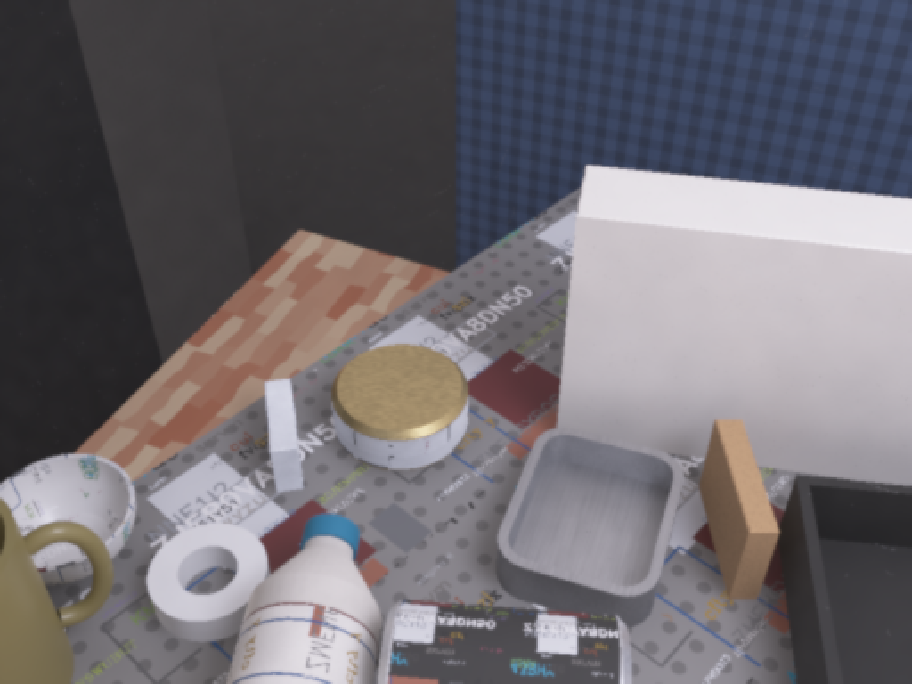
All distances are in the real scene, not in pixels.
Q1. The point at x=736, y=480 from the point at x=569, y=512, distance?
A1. Approx. 0.101m

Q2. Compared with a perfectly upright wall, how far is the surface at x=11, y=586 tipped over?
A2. Approx. 0 degrees

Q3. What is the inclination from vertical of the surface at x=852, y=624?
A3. Approx. 90 degrees

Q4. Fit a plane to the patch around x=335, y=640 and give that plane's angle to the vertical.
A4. Approx. 58 degrees

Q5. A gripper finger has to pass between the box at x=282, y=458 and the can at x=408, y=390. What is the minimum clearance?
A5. Approx. 0.023m

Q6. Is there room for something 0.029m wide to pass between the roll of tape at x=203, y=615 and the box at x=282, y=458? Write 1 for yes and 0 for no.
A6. 1

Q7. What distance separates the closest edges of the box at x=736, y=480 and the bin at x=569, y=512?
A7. Approx. 0.016m

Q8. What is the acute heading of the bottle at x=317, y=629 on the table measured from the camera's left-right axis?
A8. Approx. 86 degrees

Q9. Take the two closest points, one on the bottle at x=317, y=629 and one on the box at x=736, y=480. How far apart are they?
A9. Approx. 0.187m

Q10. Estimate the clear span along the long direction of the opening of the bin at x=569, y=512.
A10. Approx. 0.095m

